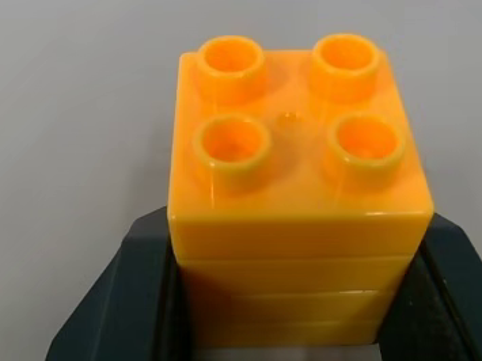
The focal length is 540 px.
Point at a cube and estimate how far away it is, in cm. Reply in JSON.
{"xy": [296, 187], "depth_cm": 6.6}
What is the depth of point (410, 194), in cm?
6.5
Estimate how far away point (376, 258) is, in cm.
7.0
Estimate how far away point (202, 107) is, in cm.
7.5
